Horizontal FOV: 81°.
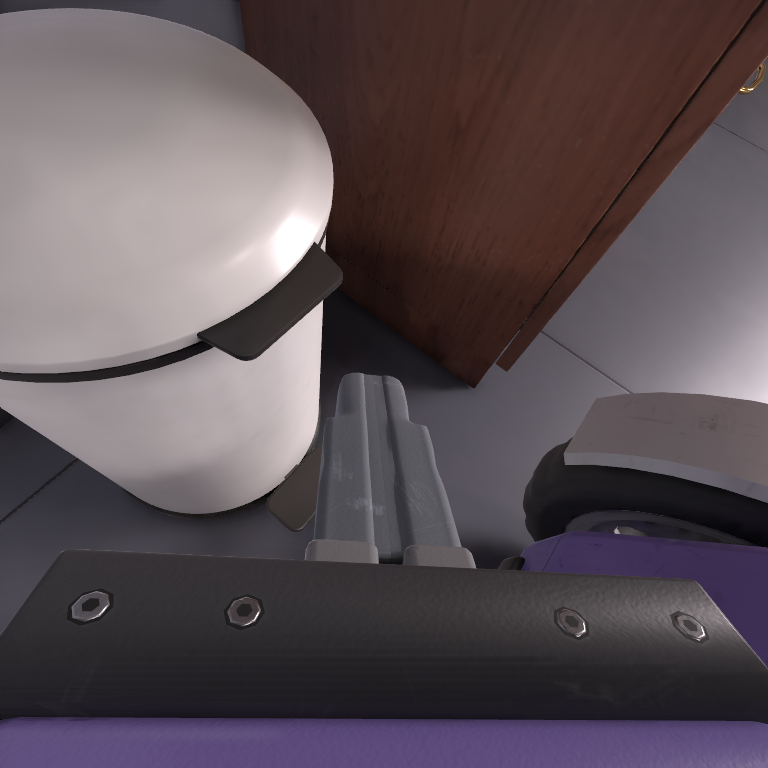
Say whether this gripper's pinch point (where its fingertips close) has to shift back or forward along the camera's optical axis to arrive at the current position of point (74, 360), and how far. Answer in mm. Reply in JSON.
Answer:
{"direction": "forward", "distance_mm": 31}

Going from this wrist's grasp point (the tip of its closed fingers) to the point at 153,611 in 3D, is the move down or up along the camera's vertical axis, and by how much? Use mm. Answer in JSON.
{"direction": "down", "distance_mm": 18}

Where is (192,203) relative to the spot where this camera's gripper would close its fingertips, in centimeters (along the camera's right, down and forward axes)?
(-8.0, -9.0, 4.8)

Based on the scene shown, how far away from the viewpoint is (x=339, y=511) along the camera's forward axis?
0.087 meters

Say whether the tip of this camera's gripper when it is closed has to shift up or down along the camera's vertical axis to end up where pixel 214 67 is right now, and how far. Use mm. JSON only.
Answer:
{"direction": "up", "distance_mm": 180}

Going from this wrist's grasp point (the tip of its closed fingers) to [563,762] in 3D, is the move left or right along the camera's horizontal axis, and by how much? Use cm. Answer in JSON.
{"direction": "right", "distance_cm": 2.4}

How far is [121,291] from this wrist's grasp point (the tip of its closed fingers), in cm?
11.6

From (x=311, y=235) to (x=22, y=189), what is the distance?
120mm

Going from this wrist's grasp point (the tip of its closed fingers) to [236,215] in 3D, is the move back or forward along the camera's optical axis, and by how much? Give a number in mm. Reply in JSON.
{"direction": "forward", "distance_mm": 54}

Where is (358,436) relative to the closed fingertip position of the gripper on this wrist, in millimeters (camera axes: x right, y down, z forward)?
(0, 4, -42)

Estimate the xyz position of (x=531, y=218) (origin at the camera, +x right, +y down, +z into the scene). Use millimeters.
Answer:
(127, -142, 387)

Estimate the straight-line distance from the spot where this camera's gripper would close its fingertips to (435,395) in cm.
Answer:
46.1

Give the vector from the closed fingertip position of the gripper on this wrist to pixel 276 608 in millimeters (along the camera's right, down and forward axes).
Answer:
(-8, 19, -96)

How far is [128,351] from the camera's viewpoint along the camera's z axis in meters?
0.189

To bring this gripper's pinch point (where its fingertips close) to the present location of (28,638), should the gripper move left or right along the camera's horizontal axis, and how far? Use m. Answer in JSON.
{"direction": "left", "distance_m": 0.033}

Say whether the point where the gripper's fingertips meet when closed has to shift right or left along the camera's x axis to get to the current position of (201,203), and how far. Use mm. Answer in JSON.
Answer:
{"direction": "left", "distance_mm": 76}

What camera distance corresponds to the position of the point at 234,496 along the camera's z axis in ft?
1.452

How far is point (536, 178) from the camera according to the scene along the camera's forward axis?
0.360 m

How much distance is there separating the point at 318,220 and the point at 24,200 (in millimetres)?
124

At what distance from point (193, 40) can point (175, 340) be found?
188 mm
